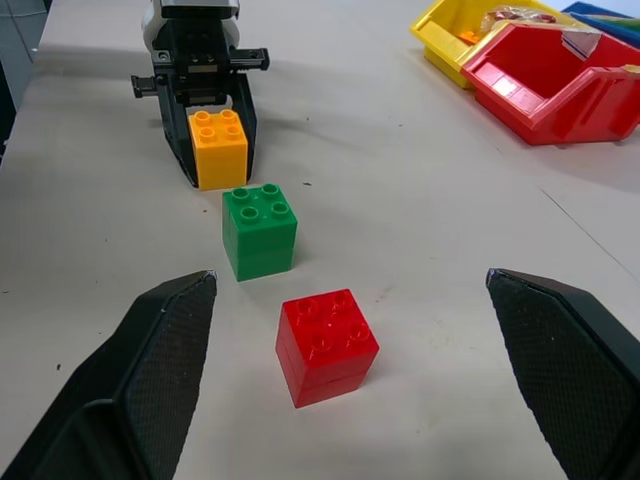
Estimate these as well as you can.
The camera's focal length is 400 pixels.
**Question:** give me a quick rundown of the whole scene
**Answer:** Three studded toy blocks are lined up on a table, with the farthest one between the fingers of another gripper. Open plastic bins sit at the top right, and the near gripper's dark fingers show at the lower left and right.

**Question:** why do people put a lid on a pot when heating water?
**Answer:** A lid traps heat and steam, so the water boils faster and uses less energy.

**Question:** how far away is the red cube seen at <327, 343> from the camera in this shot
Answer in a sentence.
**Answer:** The red cube seen at <327, 343> has a depth from the camera of 5.9 inches.

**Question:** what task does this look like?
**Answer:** Handling toy building blocks

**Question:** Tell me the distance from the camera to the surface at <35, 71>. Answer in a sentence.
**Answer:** The surface at <35, 71> appears at a camera distance of 12.7 inches.

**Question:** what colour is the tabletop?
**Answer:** The tabletop is light grey.

